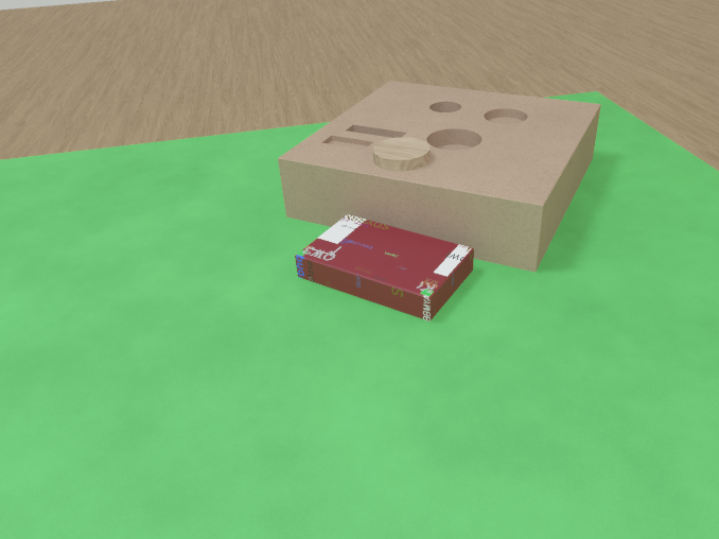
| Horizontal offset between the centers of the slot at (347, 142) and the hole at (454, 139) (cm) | 7.0 |
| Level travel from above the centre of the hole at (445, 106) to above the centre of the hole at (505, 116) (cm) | 4.7 |
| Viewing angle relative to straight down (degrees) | 56 |
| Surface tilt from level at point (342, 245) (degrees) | 0 |
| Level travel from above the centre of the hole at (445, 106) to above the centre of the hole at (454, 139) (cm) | 6.1 |
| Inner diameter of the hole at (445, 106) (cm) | 2.3 |
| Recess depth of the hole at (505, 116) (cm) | 0.6 |
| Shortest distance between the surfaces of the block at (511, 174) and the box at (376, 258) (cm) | 0.5 |
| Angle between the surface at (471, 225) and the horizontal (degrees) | 90 |
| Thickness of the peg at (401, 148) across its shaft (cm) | 3.5 |
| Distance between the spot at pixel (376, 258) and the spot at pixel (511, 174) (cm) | 9.4 |
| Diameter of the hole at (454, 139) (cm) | 3.6 |
